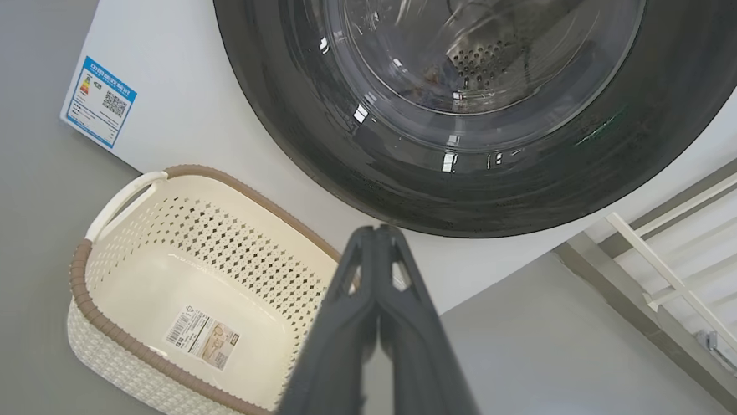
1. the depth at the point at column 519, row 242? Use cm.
~52.1 cm
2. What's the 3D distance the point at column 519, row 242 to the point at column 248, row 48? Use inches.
~15.4 in
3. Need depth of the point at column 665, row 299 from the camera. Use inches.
~54.6 in
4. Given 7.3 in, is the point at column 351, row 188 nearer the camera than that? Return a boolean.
False
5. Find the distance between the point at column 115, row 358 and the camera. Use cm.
~34.9 cm
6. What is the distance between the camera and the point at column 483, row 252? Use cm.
~54.1 cm
